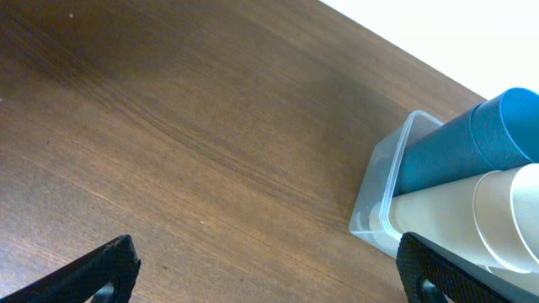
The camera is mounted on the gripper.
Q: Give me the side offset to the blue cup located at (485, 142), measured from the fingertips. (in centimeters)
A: right 21.3cm
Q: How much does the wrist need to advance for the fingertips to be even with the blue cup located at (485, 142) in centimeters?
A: 17.3cm
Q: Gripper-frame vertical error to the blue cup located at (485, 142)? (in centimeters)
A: down 3.7cm
